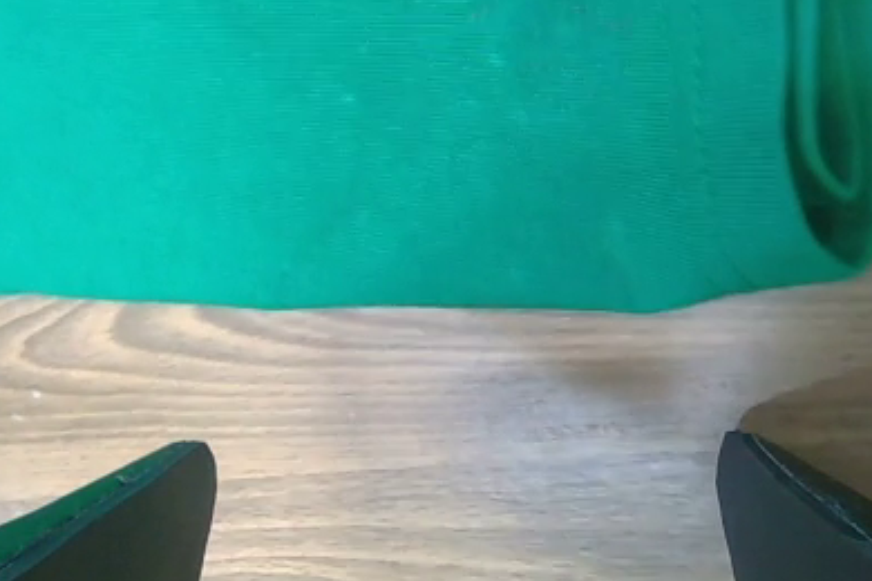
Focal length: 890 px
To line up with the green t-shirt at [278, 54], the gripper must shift left.
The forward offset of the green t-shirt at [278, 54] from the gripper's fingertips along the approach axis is 7 centimeters.
